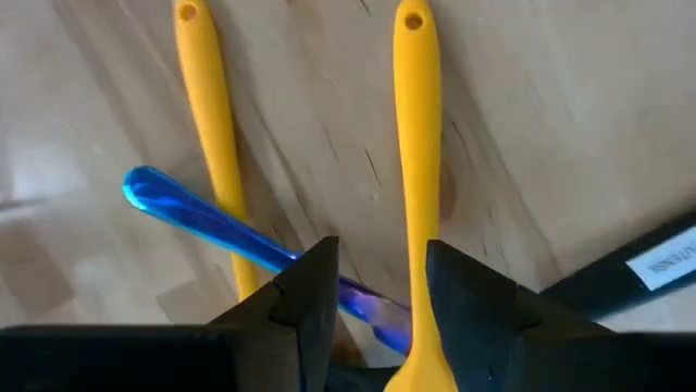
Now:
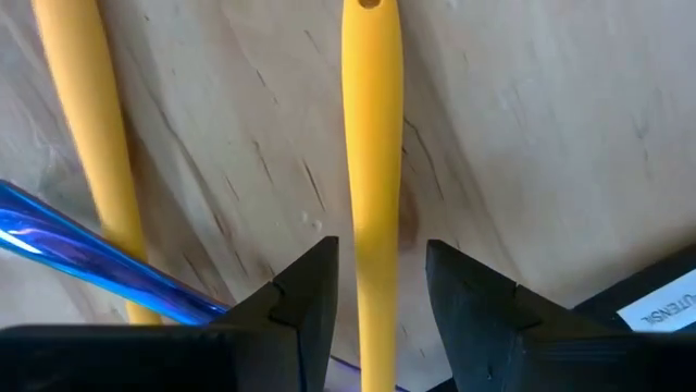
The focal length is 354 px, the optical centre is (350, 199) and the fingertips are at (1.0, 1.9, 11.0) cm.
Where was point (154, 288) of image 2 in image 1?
[253, 244]
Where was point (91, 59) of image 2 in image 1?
[215, 76]
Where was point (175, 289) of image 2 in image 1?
[266, 246]
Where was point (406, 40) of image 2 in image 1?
[444, 54]
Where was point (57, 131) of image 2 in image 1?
[185, 128]
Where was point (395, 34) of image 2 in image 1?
[434, 51]
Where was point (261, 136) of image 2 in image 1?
[331, 128]
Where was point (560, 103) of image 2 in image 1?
[572, 98]
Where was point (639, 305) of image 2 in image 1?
[646, 256]
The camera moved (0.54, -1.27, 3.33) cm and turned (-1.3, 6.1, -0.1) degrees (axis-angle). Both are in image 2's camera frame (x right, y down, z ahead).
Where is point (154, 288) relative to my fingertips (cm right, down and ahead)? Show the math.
Match in image 1: (253, 244)
Lens distortion: small
Corrected for the turn = (253, 244) rotated by (1.3, -6.1, 0.1) degrees = (211, 237)
Shift in x = 211 - 154 = 57 px
Pixels from centre = 211 - 350 = -139 px
Depth = (focal length * move right - pixels from centre * move ahead) / shift = (354 * 0.54 - (-139) * 3.33) / 57 = (191.16 - (-462.87)) / 57 = 654.03 / 57 = 11.5 cm
Right of the camera = (x - centre x) * depth / focal length = (154 - 350) * 11.5 / 354 = -6.4 cm
Down from the camera = (y - centre y) * depth / focal length = (288 - 199) * 11.5 / 354 = 2.9 cm
From the fingertips = (right, down, depth) - fingertips = (-6.4, 2.9, 11.5) - (1.0, 1.9, 11.0) = (-7.4, 1.0, 0.5) cm
If I closed now, would that point be between the fingertips? no
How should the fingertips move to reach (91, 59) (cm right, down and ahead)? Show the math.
Match in image 1: (215, 76)
Lens distortion: small
Corrected for the turn = (215, 76) rotated by (1.3, -6.1, 0.1) degrees = (169, 60)
Shift in x = 169 - 91 = 78 px
Pixels from centre = 169 - 350 = -181 px
Depth = (focal length * move right - pixels from centre * move ahead) / shift = (354 * 0.54 - (-181) * 3.33) / 78 = (191.16 - (-602.73)) / 78 = 793.89 / 78 = 10.2 cm
Right of the camera ~ -7.6 cm
Down from the camera ~ -4.1 cm
From the fingertips = (right, down, depth) - fingertips = (-7.6, -4.1, 10.2) - (1.0, 1.9, 11.0) = (-8.6, -6.0, -0.8) cm
If I closed now, would that point be between the fingertips? no
